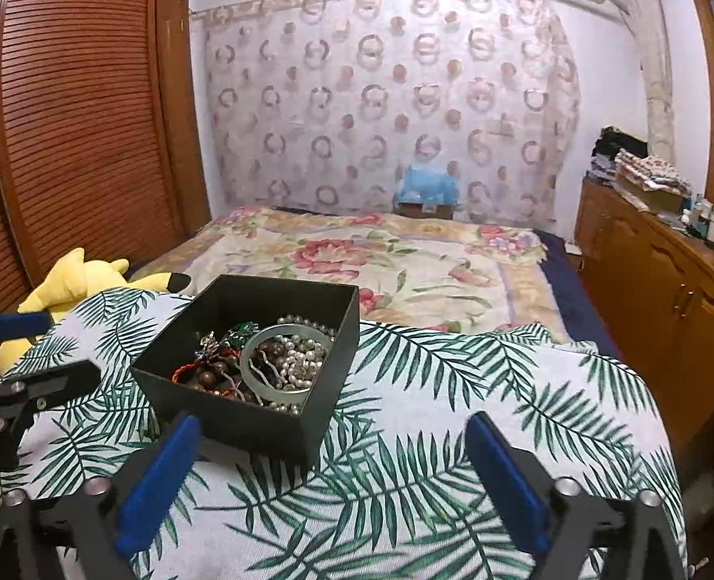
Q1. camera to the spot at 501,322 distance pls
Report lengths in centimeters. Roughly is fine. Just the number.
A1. 78

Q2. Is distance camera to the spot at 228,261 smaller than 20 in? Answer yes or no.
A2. no

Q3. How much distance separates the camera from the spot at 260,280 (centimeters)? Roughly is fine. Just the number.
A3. 27

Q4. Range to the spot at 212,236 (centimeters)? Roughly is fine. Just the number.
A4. 122

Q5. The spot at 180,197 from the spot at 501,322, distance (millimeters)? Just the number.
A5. 1303

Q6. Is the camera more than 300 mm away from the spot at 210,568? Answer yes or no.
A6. no

